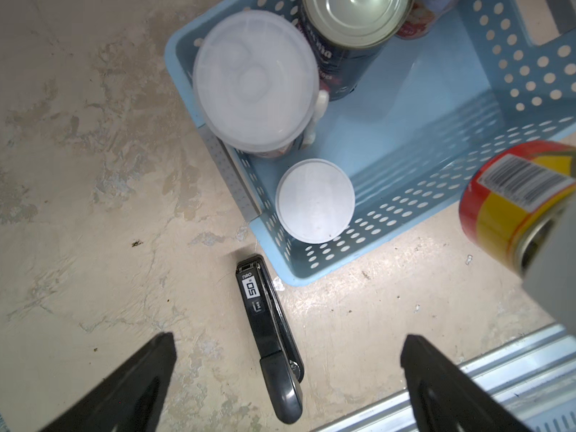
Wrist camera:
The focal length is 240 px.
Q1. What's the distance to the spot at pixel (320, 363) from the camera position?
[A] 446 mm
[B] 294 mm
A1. B

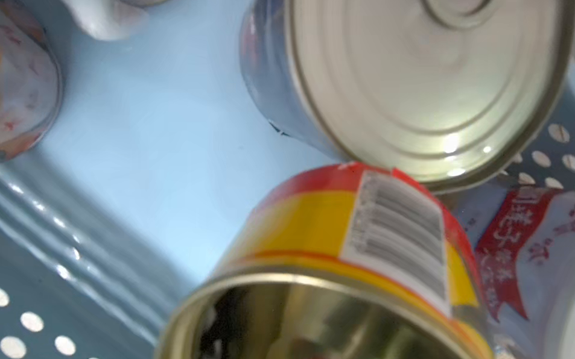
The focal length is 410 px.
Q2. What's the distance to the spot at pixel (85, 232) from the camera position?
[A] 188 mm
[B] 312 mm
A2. A

